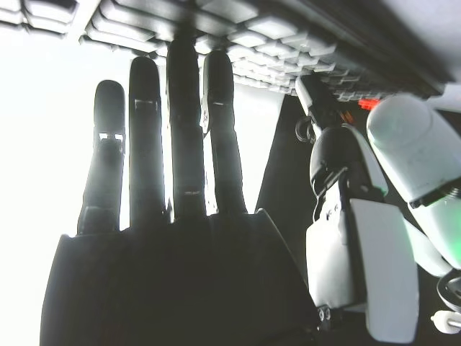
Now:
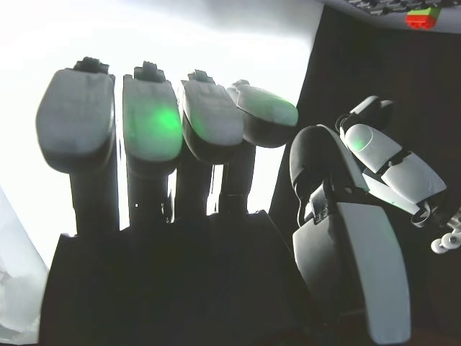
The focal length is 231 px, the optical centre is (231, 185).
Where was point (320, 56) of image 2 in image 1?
[289, 119]
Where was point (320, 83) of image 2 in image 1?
[290, 143]
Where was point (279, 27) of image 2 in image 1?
[244, 93]
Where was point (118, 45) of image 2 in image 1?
[74, 115]
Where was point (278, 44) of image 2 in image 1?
[243, 109]
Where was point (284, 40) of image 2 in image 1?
[249, 105]
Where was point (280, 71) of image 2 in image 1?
[247, 134]
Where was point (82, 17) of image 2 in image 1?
[37, 90]
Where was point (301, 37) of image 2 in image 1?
[267, 101]
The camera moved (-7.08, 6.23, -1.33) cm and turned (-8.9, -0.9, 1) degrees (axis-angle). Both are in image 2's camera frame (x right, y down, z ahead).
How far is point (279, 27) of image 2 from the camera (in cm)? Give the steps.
Same point in image 1: (244, 93)
Lens distortion: too large to triangulate
Depth ≈ 47.7 cm
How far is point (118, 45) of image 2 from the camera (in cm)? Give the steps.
Same point in image 1: (74, 115)
Lens distortion: too large to triangulate
Depth ≈ 36.1 cm
